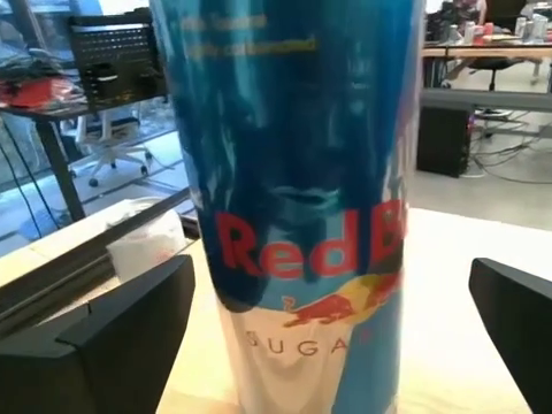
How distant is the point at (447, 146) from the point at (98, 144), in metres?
Around 2.61 m
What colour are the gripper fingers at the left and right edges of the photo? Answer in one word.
Black
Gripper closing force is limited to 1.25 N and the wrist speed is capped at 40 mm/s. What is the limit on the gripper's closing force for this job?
The gripper's closing force is limited to 1.25 N.
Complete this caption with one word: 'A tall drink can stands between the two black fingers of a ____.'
Gripper
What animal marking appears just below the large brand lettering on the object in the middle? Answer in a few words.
A red charging bull
